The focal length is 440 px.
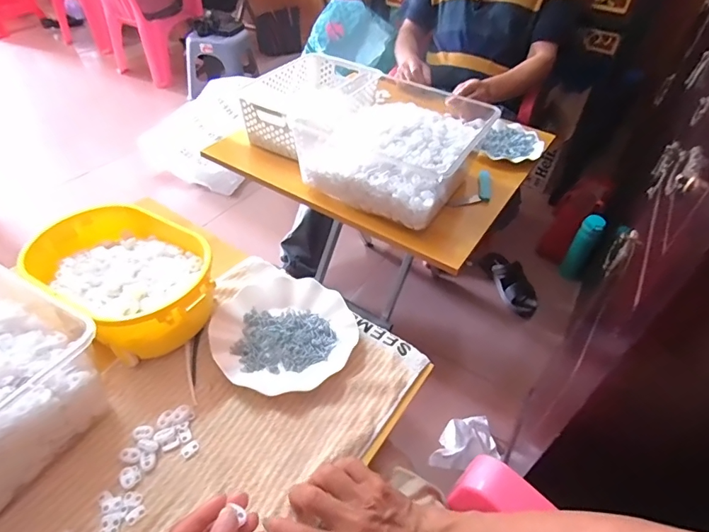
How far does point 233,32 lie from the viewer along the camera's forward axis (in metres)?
2.033

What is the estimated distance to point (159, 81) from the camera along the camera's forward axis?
230.1 cm

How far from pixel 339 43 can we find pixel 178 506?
153.0 centimetres

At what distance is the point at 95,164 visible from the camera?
191.5 centimetres

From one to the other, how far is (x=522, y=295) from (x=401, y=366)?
87.2cm

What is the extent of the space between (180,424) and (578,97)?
1.498m

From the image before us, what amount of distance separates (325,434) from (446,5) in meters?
1.277

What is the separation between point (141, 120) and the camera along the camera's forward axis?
6.678ft

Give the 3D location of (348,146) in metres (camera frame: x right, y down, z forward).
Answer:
(-0.011, -0.216, 0.791)

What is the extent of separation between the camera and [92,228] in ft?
2.027

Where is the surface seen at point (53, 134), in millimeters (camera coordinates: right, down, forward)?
(-1481, -649, 2162)

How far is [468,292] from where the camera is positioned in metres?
1.305

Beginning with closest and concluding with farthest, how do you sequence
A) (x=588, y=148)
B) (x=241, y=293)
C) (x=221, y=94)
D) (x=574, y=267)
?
1. (x=241, y=293)
2. (x=574, y=267)
3. (x=588, y=148)
4. (x=221, y=94)

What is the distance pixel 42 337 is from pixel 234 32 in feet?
6.470

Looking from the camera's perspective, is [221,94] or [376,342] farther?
[221,94]

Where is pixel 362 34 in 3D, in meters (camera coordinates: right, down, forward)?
(0.028, -0.799, 1.515)

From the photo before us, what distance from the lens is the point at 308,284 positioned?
634 millimetres

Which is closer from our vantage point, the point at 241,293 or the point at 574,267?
the point at 241,293

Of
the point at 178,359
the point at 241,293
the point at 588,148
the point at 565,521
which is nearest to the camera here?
the point at 565,521

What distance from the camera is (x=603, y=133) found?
4.954ft

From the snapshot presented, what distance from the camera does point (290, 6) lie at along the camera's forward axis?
254.4 centimetres

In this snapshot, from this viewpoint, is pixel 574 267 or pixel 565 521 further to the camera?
pixel 574 267

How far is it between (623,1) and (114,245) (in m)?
1.476
